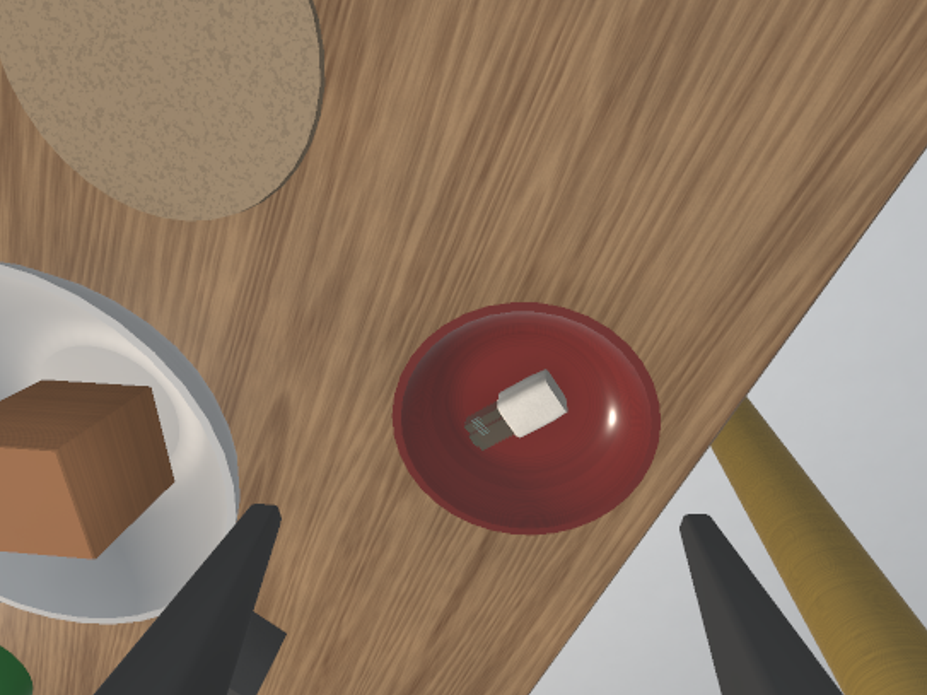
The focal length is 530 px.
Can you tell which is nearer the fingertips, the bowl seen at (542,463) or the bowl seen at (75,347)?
bowl seen at (542,463)
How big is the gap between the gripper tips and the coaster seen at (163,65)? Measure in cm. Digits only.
16.1
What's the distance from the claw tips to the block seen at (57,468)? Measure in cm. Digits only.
13.8
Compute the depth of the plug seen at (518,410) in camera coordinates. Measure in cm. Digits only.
18.0
